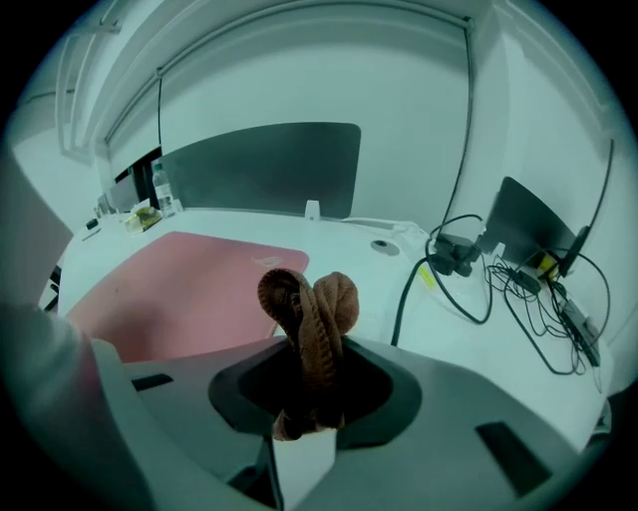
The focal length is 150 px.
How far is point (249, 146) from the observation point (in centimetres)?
33.6

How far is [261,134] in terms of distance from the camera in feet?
1.03

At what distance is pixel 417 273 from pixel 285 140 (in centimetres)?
42.3

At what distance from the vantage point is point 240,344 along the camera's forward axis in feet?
0.44

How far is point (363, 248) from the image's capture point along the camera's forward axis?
1.025 ft

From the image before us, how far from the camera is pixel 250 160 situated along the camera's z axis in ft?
1.18

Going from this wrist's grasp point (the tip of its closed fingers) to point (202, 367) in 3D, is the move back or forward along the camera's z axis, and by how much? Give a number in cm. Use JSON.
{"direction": "back", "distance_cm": 6.0}

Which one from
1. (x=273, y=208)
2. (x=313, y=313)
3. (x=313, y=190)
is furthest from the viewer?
(x=273, y=208)

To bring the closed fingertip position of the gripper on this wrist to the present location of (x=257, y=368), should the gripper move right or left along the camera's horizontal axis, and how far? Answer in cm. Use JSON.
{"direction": "left", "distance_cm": 2.3}

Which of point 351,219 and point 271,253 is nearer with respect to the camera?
point 271,253

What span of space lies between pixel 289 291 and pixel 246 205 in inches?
17.79

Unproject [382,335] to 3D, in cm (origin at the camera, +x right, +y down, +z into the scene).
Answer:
(7.2, 8.7, 15.3)

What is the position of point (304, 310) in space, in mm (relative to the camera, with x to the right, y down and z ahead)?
(-8, 28, 80)

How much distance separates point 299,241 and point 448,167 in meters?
0.67

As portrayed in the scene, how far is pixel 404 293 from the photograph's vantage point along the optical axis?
16.0 centimetres

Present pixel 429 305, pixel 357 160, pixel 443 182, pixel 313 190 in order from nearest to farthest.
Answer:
pixel 429 305 < pixel 357 160 < pixel 313 190 < pixel 443 182

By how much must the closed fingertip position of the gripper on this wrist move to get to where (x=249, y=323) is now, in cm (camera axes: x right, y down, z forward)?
(-7.2, 2.1, 5.0)

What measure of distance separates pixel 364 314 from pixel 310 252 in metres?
0.15

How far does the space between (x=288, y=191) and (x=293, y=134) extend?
149 mm

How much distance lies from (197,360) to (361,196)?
680 millimetres

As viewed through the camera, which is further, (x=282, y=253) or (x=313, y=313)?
(x=282, y=253)

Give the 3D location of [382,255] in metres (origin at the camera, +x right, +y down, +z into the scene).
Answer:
(0.129, -0.008, 0.295)

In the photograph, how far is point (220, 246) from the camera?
0.29 meters

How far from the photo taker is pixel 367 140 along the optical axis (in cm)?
48.1

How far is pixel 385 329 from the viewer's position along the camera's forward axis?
16.0 centimetres

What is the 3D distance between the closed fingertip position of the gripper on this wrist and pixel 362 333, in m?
0.08

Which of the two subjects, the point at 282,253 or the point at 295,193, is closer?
the point at 282,253
